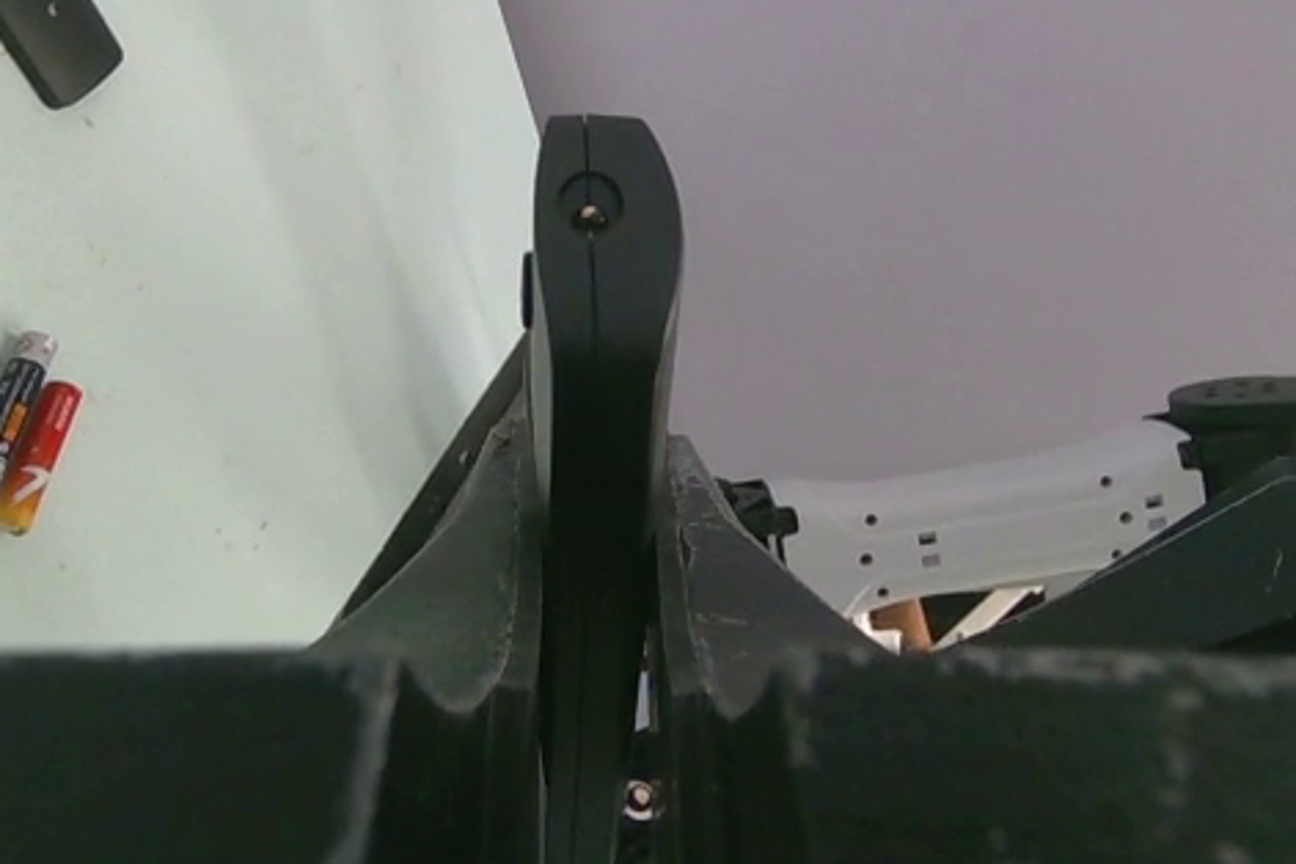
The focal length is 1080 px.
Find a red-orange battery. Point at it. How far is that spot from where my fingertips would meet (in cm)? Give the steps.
Where the fingertips would meet: at (607, 420), depth: about 14.9 cm
Red-orange battery: at (26, 477), depth: about 28.8 cm
Ahead = object depth - fingertip depth = 28.8 - 14.9 = 13.9 cm
Right of the fingertips: about -15.8 cm
Down from the fingertips: about 3.2 cm
Total distance = sqrt(ahead^2 + right^2 + down^2) = sqrt(13.9^2 + (-15.8)^2 + 3.2^2) = 21.3 cm
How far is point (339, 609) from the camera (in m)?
0.43
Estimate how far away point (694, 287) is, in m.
0.82
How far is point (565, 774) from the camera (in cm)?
10.7
